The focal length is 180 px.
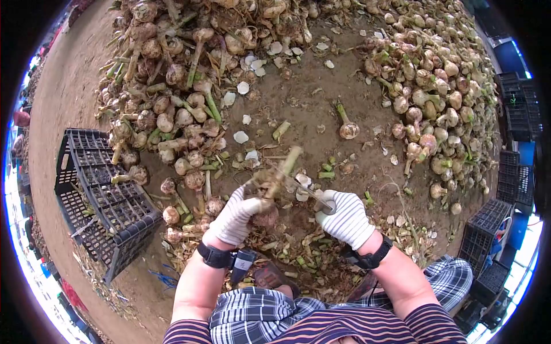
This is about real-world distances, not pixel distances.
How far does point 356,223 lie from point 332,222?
42 millimetres

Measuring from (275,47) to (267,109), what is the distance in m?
0.177

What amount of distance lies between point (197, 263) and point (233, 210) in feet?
0.398

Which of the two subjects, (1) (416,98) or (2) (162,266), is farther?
(2) (162,266)

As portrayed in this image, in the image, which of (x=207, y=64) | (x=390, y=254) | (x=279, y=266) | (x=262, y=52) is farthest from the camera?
(x=279, y=266)

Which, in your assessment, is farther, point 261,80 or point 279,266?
point 279,266

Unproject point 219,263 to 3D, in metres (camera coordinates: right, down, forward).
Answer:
(-0.098, 0.147, 0.265)

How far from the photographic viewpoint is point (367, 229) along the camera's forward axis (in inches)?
10.34

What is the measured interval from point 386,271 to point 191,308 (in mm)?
343

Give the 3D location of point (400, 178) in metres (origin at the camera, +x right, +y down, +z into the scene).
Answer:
(0.391, 0.004, 0.463)

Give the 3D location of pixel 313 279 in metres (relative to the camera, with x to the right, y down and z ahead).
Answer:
(0.116, 0.335, 0.501)

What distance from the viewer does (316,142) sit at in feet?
1.445

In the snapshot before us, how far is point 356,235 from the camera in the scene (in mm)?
261

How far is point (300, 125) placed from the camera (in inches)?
17.12

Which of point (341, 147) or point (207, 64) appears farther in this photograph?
point (341, 147)

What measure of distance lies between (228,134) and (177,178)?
19.8 cm

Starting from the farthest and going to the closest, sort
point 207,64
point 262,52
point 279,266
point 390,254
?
point 279,266 → point 262,52 → point 207,64 → point 390,254

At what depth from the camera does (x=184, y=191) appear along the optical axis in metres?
0.457

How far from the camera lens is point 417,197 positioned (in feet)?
1.565

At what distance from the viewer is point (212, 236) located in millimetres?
269

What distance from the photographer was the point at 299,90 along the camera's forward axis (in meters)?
0.425

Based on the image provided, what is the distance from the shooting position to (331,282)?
49.6 cm

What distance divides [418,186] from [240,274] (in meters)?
0.608
